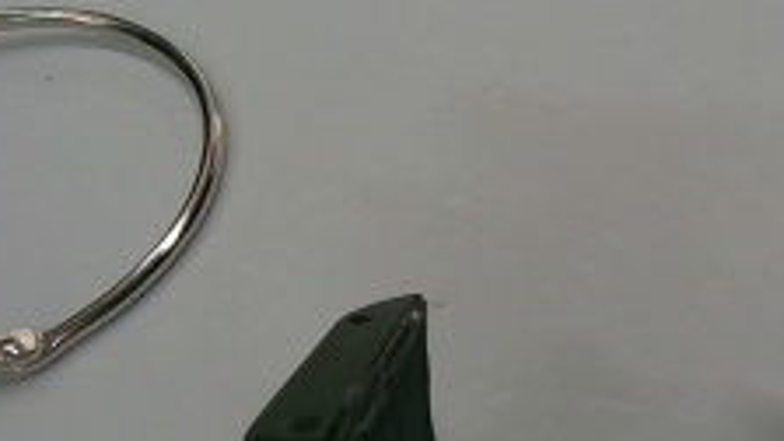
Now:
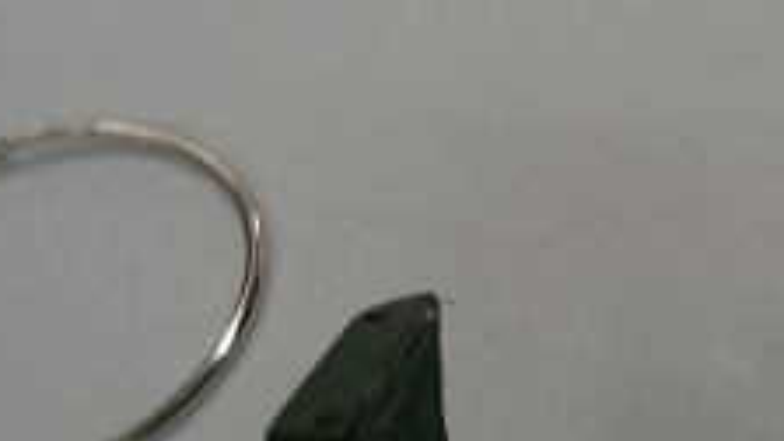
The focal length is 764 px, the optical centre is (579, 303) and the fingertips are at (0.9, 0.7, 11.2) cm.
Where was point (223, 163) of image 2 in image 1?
[183, 51]
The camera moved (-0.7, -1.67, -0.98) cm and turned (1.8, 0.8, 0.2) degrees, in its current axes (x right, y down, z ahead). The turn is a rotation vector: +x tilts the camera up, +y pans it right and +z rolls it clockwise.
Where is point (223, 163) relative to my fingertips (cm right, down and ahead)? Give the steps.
Match in image 1: (183, 51)
Lens distortion: small
With the camera's turn undone = (183, 51) rotated by (-1.8, -0.8, -0.2) degrees = (172, 77)
Parallax in y = 77 - 163 = -86 px
Pixels from centre = 77 - 303 = -226 px
Depth = (focal length × move down - pixels from centre × move ahead) / parallax = (764 × (-1.67) - (-226) × (-0.98)) / (-86) = (-1275.88 - 221.48) / (-86) = -1497.36 / (-86) = 17.4 cm
Right of the camera = (x - centre x) × depth / focal length = (223 - 579) × 17.4 / 764 = -8.1 cm
Down from the camera = (y - centre y) × depth / focal length = (163 - 303) × 17.4 / 764 = -3.2 cm
Offset = (right, down, depth) - fingertips = (-8.1, -3.2, 17.4) - (0.9, 0.7, 11.2) = (-9.0, -3.9, 6.2) cm
If I closed now, would that point be between the fingertips? no
